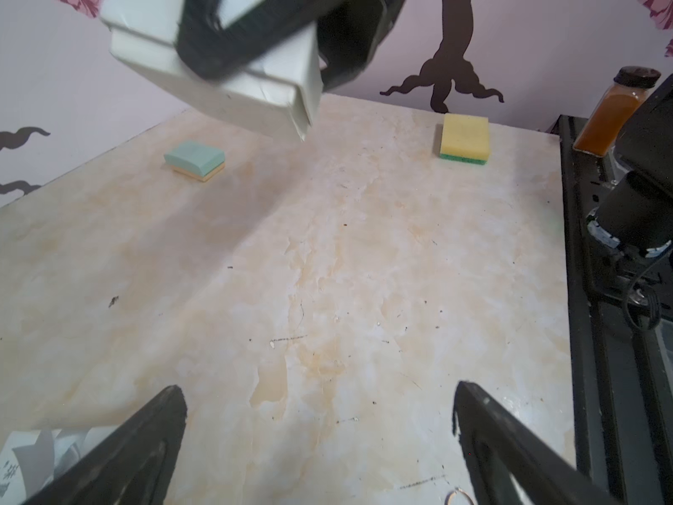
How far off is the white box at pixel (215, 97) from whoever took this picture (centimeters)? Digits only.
10.4
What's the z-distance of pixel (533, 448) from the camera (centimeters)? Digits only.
7.1
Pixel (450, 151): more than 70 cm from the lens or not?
Nope
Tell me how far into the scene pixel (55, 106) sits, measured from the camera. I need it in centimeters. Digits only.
42.7
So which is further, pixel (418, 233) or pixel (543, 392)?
pixel (418, 233)
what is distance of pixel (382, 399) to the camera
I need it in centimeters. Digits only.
23.5
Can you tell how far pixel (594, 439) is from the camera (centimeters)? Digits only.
22.1
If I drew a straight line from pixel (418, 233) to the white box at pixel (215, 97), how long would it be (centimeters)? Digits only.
29.4
